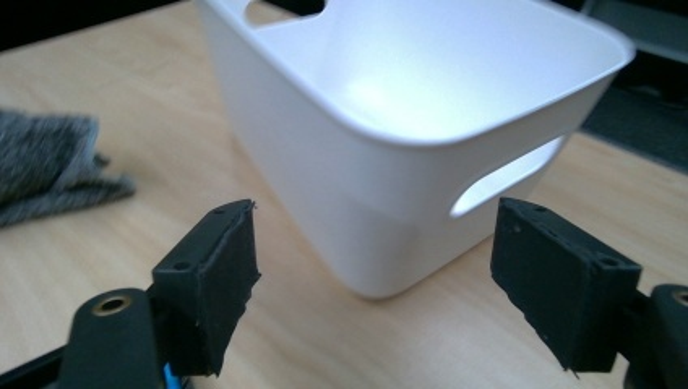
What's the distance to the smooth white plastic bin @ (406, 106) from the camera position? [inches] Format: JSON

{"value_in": 14.5}

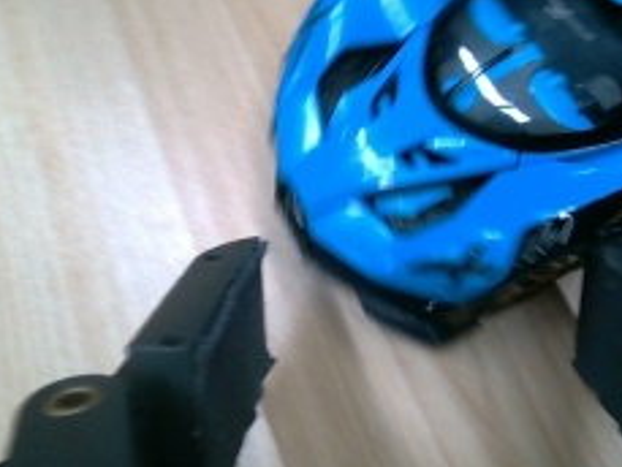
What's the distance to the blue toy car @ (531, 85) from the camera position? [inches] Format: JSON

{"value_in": 3.8}

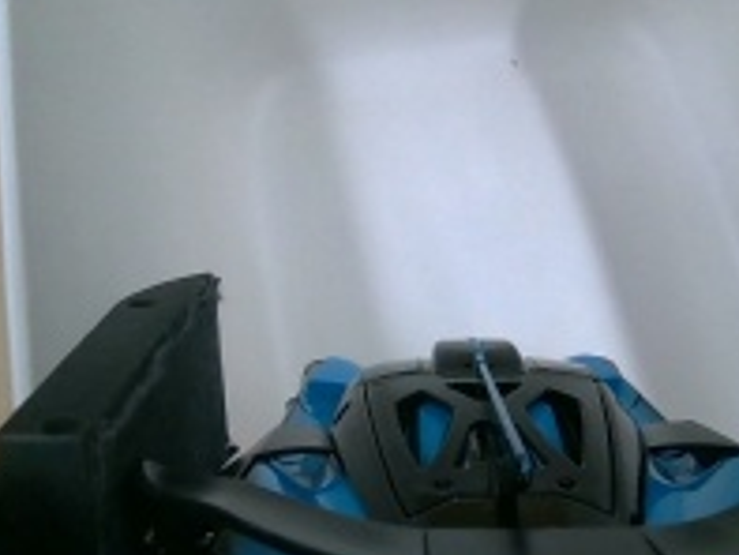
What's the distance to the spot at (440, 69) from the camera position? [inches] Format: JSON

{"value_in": 11.1}

